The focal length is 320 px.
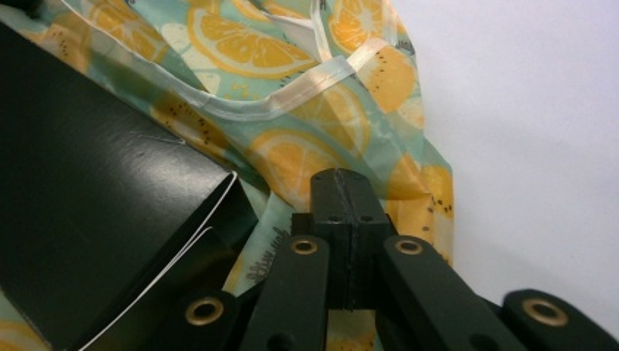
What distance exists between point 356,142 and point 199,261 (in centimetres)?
5.3

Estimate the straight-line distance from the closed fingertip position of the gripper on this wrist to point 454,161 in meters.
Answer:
0.06

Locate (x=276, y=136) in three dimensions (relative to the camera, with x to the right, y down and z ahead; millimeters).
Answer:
(-10, -12, 97)

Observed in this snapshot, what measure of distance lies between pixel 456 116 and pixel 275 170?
10.1cm

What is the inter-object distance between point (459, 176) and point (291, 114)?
0.267ft

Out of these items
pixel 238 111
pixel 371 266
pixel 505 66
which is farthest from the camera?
pixel 505 66

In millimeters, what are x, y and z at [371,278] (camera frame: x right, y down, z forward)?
(15, 25, 77)

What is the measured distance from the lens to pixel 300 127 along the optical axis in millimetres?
96

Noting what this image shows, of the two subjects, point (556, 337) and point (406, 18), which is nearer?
point (556, 337)

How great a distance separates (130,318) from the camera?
6.5 cm

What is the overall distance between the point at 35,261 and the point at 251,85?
7.6cm

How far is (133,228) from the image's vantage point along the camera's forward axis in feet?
0.23

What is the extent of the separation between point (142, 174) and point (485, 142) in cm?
13.8

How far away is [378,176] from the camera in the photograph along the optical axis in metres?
0.10

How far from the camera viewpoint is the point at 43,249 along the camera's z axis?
69 millimetres

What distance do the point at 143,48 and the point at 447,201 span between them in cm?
12.6

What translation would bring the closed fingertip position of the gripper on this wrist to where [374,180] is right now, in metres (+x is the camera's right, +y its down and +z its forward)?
(0.011, -0.005, -0.016)

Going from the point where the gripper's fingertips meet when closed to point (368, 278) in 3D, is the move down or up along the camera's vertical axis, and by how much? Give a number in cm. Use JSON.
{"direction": "down", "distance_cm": 1.9}

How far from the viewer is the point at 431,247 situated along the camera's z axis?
7.0cm

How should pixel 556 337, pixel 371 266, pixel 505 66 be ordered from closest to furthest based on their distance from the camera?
pixel 556 337, pixel 371 266, pixel 505 66

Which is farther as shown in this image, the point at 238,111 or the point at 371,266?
the point at 238,111

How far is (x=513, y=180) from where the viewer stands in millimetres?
132

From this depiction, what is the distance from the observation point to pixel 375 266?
0.07 metres

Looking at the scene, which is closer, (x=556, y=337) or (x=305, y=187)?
(x=556, y=337)

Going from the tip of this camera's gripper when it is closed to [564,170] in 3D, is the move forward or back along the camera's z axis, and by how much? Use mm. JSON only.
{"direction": "forward", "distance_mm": 21}

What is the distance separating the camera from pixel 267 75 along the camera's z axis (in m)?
0.11

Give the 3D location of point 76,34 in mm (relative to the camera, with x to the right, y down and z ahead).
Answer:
(-100, -60, 135)
